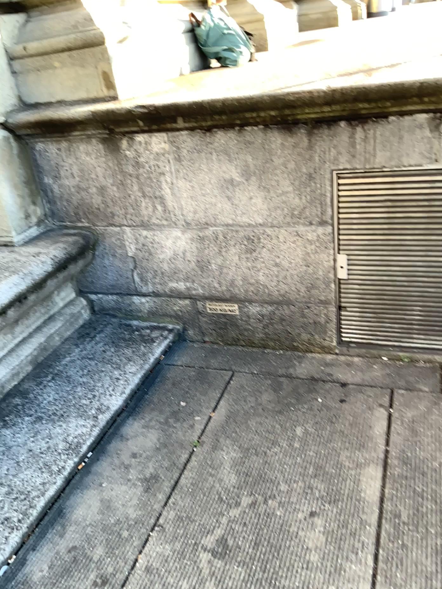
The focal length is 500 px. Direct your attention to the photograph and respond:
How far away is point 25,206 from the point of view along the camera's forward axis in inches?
99.7

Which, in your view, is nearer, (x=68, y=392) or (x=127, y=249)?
(x=68, y=392)

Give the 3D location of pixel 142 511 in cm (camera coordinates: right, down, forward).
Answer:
(-29, 80, 187)

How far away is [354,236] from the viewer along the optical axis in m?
2.21

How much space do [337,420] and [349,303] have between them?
55cm

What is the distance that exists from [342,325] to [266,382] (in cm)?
46

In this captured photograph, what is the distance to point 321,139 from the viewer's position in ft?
6.73

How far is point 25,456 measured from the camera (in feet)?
6.68

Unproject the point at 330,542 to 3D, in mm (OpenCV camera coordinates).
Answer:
(357, 806, 1651)

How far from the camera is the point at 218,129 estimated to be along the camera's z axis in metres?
2.18

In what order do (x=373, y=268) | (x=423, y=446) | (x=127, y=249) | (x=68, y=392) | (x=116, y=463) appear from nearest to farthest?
(x=423, y=446) → (x=116, y=463) → (x=373, y=268) → (x=68, y=392) → (x=127, y=249)

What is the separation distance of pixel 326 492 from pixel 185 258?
1310mm

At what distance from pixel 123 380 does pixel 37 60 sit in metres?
1.60

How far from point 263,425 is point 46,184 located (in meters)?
1.68

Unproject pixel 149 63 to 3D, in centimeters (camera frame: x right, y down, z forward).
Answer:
(-35, -113, 246)

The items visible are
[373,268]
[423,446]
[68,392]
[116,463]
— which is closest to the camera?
[423,446]

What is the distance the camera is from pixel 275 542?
1.68 m

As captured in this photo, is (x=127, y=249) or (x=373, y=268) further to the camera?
(x=127, y=249)

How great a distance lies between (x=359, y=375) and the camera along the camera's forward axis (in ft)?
7.89

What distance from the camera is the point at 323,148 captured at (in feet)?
6.78

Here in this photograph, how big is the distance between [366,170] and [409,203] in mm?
222

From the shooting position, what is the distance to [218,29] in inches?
117

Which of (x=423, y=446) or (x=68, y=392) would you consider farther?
(x=68, y=392)
